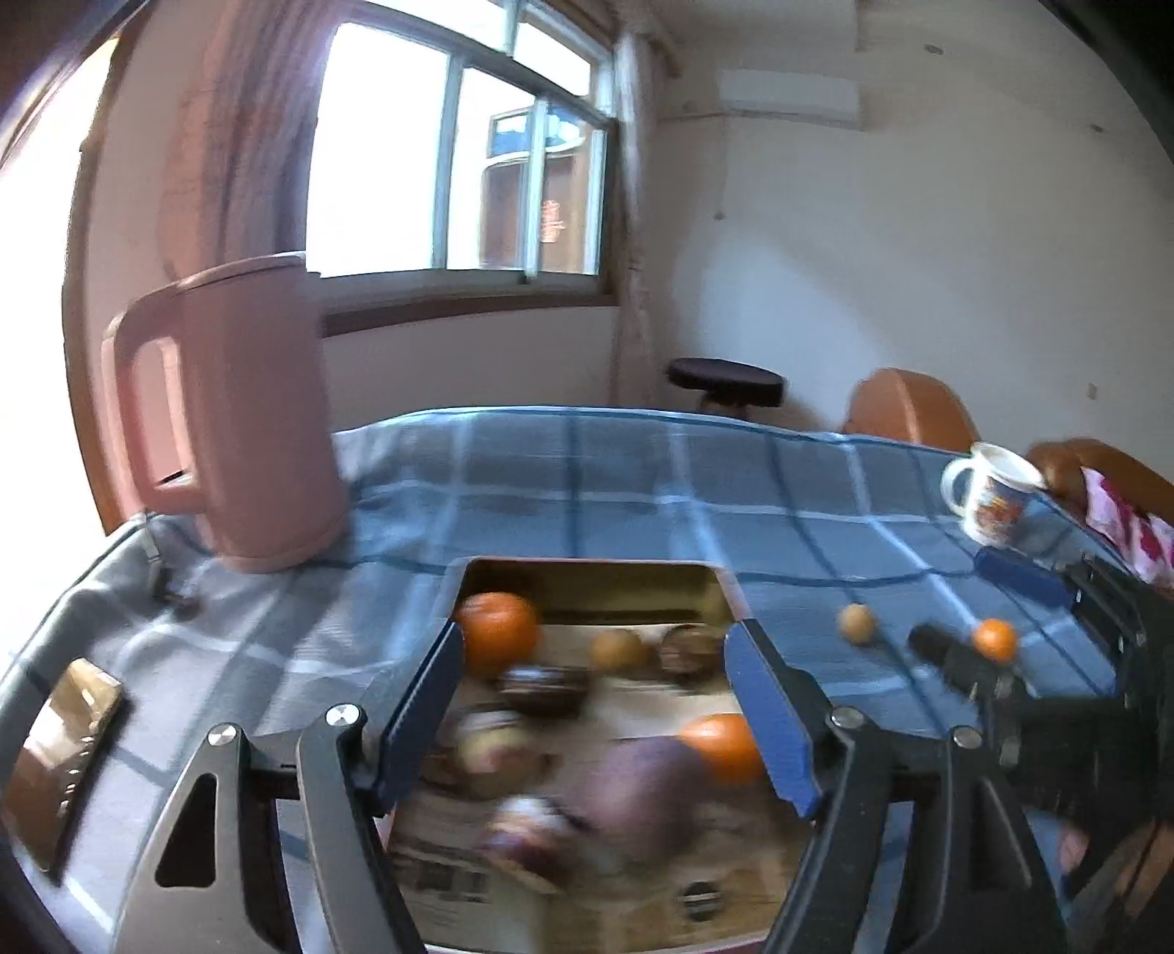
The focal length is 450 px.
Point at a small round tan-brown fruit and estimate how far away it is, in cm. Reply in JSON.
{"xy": [617, 650], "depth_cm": 22.3}
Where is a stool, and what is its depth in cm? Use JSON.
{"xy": [731, 385], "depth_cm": 200.6}
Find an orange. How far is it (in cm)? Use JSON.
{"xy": [723, 740], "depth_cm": 16.1}
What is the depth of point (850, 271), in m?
1.906
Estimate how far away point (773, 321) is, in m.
2.250
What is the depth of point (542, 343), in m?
1.825
